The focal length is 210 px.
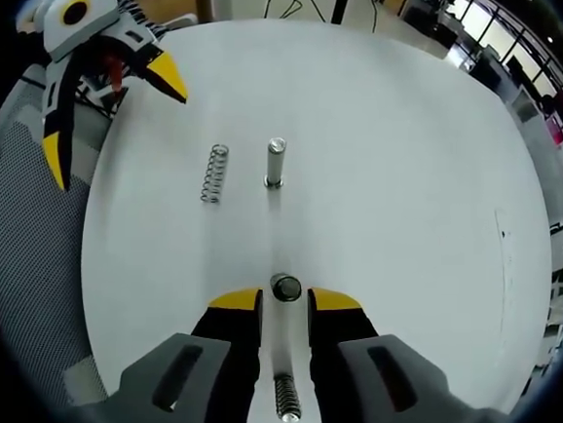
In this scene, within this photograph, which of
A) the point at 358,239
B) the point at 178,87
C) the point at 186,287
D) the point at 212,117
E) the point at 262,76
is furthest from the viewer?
the point at 262,76

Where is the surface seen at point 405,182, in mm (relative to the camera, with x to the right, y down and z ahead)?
(135, -29, 194)

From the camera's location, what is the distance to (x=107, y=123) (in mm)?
190

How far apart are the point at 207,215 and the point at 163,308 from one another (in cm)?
9.1

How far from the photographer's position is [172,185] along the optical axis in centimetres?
17.2

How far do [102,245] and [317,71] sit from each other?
1.103 ft

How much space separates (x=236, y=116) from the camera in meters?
0.201

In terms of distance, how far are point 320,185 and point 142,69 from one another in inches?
7.38

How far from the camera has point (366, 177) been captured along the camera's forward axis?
7.49 inches

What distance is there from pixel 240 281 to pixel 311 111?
7.37 inches

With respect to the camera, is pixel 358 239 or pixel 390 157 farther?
pixel 390 157

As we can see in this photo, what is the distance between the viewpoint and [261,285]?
154mm

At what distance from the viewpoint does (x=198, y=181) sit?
17.5 cm

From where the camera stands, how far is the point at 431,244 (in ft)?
0.574

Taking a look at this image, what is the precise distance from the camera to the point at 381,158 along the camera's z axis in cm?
19.9

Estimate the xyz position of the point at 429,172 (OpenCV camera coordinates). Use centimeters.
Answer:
(18.1, -4.5, 20.3)

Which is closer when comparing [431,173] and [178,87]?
[178,87]

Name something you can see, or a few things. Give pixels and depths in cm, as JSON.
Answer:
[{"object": "loose spring", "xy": [214, 172], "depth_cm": 17.9}]
